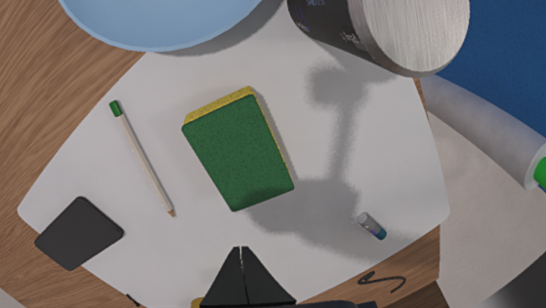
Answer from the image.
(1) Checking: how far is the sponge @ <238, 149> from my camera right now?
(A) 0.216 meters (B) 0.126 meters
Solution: A
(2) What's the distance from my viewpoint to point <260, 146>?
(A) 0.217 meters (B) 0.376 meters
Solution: A
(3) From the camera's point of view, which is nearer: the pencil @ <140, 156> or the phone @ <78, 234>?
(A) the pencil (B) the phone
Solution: A
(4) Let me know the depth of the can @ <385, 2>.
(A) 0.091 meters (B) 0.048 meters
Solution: A
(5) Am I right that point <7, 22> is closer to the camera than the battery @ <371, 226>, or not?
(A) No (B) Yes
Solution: B
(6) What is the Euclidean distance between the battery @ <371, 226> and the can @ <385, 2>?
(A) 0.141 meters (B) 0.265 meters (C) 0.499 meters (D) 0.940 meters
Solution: B
